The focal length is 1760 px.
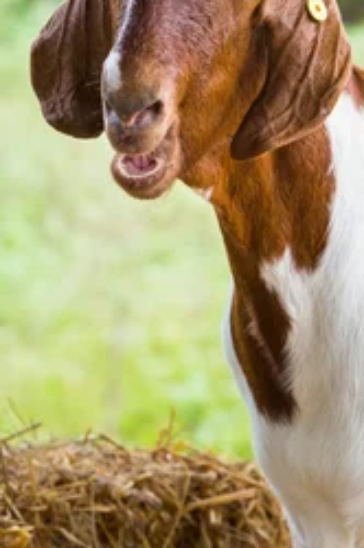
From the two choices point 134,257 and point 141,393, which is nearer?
point 141,393

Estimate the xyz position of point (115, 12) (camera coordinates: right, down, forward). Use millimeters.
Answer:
(-100, -391, 2650)

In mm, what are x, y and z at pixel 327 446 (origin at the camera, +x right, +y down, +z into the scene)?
(247, 292, 2964)

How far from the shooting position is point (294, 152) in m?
2.88

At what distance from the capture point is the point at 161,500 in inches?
149

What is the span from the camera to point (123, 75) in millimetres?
2444

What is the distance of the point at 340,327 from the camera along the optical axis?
295cm

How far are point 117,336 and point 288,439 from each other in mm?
5213

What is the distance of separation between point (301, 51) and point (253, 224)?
382mm

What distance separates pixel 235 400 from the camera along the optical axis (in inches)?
294

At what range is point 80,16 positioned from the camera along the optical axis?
282cm

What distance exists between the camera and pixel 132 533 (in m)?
3.77

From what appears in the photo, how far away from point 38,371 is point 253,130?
17.9 ft

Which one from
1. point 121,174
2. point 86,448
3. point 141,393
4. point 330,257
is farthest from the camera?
point 141,393

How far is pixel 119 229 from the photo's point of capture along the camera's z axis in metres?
9.42

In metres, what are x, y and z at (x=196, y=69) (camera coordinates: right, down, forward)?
(0.02, -0.29, 2.52)

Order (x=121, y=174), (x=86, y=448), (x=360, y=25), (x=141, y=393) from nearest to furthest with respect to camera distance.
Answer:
(x=121, y=174), (x=86, y=448), (x=141, y=393), (x=360, y=25)

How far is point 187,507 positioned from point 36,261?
208 inches

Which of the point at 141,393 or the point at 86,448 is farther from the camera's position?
the point at 141,393

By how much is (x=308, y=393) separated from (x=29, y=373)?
5.07 m

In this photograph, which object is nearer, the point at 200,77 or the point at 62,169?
the point at 200,77

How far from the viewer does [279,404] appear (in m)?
3.01

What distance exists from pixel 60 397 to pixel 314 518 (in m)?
4.71
